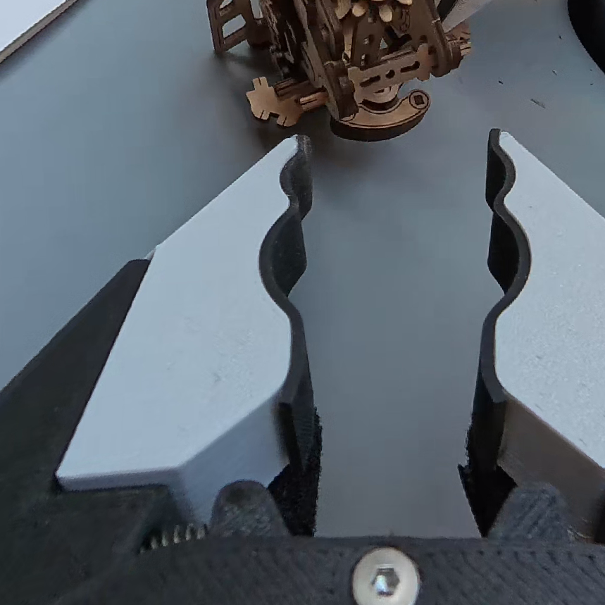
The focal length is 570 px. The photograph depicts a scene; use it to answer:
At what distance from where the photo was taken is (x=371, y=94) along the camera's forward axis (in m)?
0.150

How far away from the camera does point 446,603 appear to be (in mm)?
53

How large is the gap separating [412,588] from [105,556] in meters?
0.031

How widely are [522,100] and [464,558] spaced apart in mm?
227

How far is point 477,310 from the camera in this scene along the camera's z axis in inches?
7.36

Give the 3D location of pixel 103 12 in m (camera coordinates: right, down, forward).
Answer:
(-0.057, -0.088, 0.169)

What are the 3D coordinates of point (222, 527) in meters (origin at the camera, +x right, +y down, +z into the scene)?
(-0.007, 0.022, 0.066)

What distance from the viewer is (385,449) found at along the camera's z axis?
6.36 inches

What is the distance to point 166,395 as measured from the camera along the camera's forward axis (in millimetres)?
79

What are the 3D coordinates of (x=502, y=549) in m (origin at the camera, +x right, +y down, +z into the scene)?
(0.019, 0.022, 0.055)

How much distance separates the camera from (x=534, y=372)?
73 millimetres

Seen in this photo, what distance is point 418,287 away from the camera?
181 mm

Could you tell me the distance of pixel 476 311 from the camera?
0.187m

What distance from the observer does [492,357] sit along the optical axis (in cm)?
7.5
